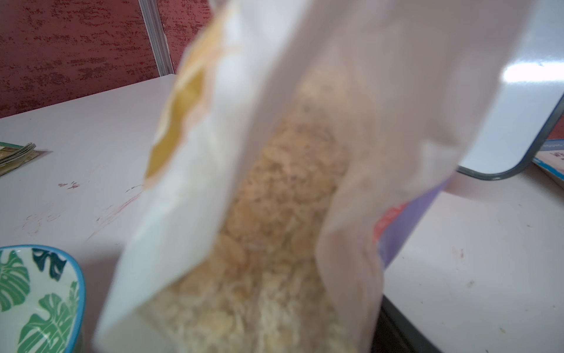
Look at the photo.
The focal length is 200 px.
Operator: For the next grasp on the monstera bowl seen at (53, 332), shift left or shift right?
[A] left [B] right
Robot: [A]
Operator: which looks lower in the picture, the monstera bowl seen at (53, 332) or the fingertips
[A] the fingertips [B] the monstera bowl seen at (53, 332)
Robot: [B]
